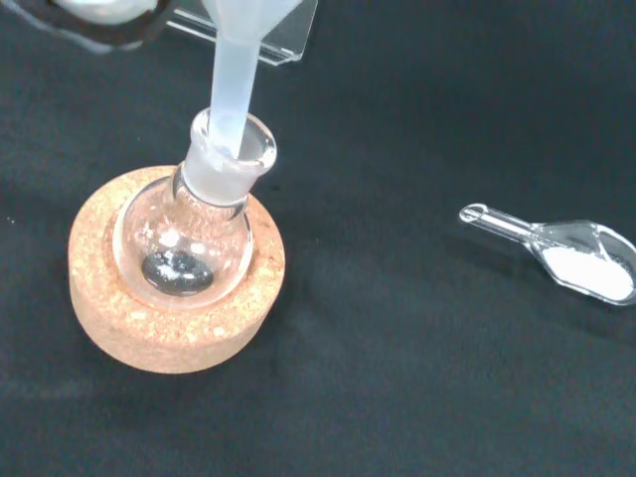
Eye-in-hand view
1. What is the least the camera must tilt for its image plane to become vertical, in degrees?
53
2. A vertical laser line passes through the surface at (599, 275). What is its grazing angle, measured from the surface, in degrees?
65
